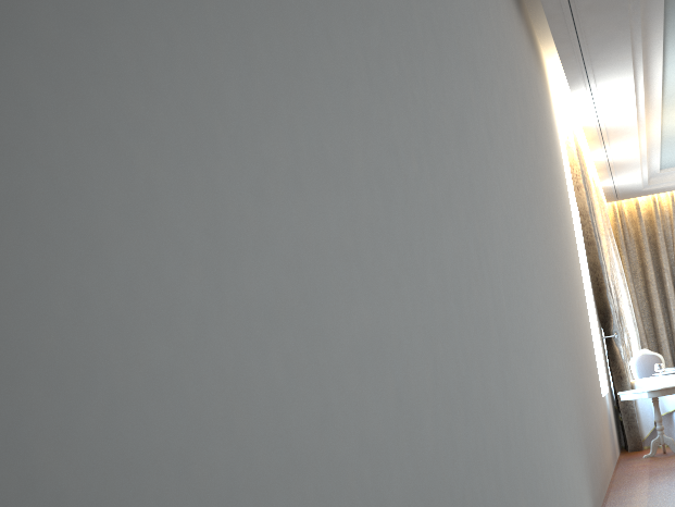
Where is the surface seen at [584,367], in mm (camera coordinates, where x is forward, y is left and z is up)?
(8365, -2180, -1005)

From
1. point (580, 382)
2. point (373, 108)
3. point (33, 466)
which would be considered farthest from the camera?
point (580, 382)

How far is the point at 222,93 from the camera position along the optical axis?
5.41 ft

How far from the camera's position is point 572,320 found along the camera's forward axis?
7.97 metres

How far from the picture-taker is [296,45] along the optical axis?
6.83 ft

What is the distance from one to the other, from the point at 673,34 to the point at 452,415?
7835 mm

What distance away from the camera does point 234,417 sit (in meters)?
1.47

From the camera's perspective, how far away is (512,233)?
16.7ft

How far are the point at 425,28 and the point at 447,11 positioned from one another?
2.13ft

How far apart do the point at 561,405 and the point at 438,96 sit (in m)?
3.00

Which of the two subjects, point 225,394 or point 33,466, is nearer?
point 33,466

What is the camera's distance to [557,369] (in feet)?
20.0

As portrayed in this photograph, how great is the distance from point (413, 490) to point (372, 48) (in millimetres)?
1229

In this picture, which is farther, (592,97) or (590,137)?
(590,137)

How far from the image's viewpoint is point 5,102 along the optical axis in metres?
1.08

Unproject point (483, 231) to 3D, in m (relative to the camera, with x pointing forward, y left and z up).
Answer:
(4.13, -0.63, 0.10)

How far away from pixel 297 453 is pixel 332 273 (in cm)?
47

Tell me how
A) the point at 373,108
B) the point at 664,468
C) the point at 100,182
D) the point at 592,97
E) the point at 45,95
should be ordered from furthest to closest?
the point at 592,97
the point at 664,468
the point at 373,108
the point at 100,182
the point at 45,95

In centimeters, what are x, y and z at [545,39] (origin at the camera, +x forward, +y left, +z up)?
(1003, -218, 225)

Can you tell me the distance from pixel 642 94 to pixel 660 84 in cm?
40

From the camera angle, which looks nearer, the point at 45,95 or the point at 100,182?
the point at 45,95

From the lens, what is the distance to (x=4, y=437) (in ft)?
3.21

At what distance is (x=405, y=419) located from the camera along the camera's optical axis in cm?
240
